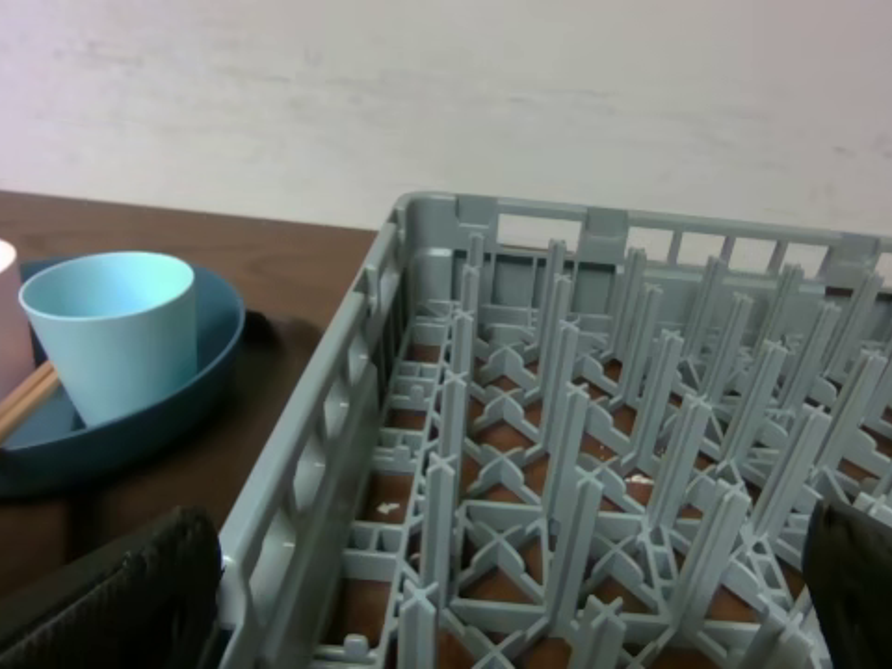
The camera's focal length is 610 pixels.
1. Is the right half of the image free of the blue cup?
yes
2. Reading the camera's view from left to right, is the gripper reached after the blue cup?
yes
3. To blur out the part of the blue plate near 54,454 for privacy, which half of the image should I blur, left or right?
left
